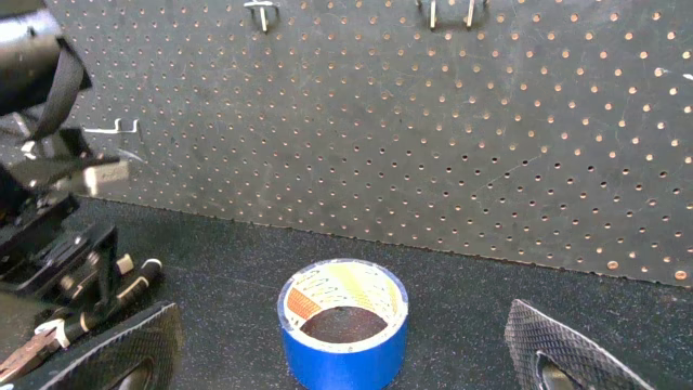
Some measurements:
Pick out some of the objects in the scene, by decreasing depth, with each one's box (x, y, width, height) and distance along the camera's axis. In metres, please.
1. black pegboard: [49, 0, 644, 286]; 0.299 m
2. pliers: [0, 259, 162, 126]; 0.279 m
3. blue tape roll: [277, 259, 131, 131]; 0.226 m

